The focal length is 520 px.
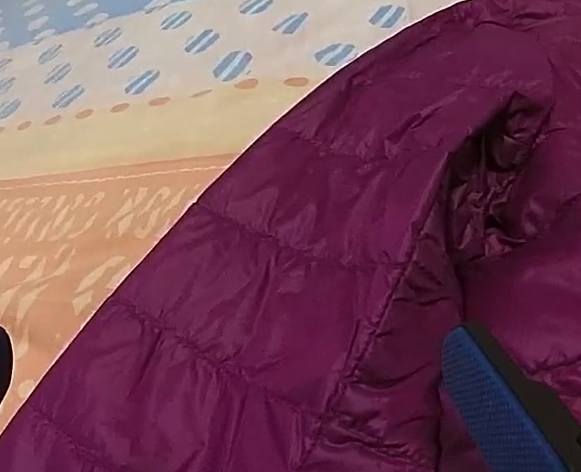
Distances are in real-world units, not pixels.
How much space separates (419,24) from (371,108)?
9.0cm

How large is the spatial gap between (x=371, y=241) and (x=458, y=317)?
40 millimetres

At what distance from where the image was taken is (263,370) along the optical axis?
0.18 metres

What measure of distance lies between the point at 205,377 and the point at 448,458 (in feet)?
0.29

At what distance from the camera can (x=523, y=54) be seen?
22.9cm

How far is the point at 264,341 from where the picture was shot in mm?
183

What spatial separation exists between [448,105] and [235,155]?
0.424 feet

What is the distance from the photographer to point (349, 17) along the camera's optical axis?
360mm

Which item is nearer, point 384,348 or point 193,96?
point 384,348

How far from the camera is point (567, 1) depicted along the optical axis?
277mm

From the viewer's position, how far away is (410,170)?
0.603ft

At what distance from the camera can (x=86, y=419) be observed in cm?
18.0

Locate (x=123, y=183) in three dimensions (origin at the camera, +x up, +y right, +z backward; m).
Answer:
(0.031, -0.100, -0.299)

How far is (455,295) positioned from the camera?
0.555 ft

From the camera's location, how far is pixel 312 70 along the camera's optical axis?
0.33 m

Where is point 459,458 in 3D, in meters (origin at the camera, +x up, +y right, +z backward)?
(-0.067, 0.051, -0.140)

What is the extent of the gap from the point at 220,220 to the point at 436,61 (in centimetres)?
13.5

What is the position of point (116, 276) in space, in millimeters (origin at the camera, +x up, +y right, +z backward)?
(-21, -86, -249)

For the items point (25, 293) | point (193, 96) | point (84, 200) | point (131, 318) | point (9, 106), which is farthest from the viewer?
point (9, 106)

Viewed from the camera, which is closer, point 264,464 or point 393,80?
point 264,464

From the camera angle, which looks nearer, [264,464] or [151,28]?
[264,464]

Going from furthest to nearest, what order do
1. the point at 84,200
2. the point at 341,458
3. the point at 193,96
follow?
the point at 193,96 → the point at 84,200 → the point at 341,458

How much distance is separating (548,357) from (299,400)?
0.260ft
